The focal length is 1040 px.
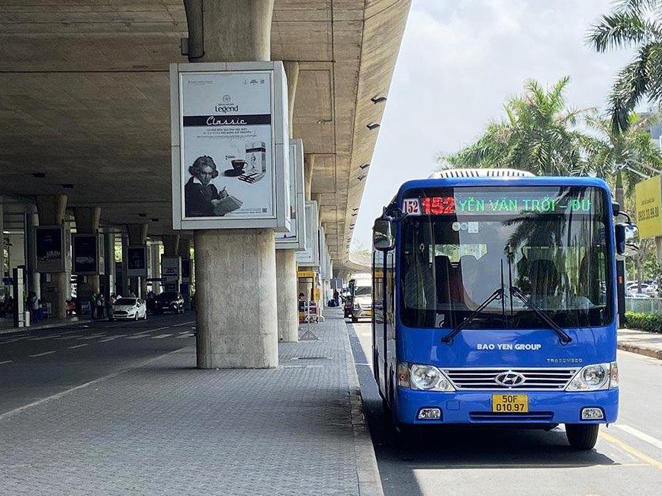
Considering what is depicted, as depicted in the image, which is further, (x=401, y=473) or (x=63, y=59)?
(x=63, y=59)

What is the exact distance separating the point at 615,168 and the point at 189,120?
1431 inches

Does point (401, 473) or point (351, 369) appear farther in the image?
point (351, 369)

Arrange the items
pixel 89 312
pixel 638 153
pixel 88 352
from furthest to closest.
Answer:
pixel 89 312 → pixel 638 153 → pixel 88 352

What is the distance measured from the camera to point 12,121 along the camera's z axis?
3519 cm

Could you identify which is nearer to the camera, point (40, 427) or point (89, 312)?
point (40, 427)

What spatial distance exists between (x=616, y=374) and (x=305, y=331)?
30.2m

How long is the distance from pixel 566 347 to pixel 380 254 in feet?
11.9

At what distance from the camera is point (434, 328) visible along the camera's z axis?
10141 mm

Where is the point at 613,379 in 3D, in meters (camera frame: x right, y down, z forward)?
(2.75, 1.28, 10.08)

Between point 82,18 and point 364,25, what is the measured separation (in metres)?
6.35

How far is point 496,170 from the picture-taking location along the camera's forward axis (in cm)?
1142

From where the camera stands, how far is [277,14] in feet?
76.3

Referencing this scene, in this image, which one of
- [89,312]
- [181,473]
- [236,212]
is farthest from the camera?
[89,312]

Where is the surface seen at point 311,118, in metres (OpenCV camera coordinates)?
(-0.67, -4.48, 35.92)

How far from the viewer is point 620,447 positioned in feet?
36.0

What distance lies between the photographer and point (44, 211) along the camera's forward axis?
58.4 meters

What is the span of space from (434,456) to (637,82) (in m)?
28.6

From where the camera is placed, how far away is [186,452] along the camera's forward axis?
9751 mm

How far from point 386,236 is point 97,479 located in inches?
150

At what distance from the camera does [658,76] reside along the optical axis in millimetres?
33016

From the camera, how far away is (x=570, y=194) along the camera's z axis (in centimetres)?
1052

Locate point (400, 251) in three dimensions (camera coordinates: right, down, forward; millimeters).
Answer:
(702, 31, 10560)
